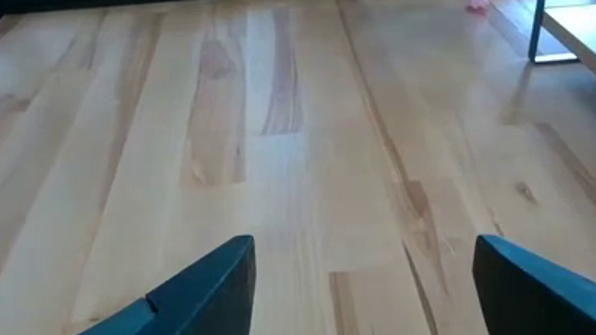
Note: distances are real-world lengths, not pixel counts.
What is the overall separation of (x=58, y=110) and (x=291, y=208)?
0.738 ft

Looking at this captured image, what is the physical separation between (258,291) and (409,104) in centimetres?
19.6

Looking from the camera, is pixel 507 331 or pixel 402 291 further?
pixel 402 291

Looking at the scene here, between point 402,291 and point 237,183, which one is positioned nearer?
point 402,291

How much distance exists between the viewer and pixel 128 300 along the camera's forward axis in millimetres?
249

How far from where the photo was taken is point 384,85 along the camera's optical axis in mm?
394

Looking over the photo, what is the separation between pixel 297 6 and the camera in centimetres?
53.1

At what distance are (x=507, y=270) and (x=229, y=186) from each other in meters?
0.239

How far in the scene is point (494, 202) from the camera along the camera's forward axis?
0.280m

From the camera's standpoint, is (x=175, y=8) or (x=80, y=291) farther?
(x=175, y=8)

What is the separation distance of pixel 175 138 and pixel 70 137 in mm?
80

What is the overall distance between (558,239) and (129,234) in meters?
0.243

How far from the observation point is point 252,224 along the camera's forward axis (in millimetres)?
283

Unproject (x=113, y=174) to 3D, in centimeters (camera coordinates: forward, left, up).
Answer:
(33.0, 12.2, -0.5)

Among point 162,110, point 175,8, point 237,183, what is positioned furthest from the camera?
point 175,8

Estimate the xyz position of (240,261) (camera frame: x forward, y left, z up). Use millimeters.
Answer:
(90, 10, -18)

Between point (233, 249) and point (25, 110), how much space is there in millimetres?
371

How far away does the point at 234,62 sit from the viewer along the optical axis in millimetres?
441

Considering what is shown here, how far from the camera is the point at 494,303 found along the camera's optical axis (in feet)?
0.305

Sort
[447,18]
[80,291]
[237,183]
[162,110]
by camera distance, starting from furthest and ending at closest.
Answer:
1. [447,18]
2. [162,110]
3. [237,183]
4. [80,291]

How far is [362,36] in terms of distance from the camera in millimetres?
464

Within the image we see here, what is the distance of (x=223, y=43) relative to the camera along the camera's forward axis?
1.548 feet

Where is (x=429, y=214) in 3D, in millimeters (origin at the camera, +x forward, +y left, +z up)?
(277, -77, -27)
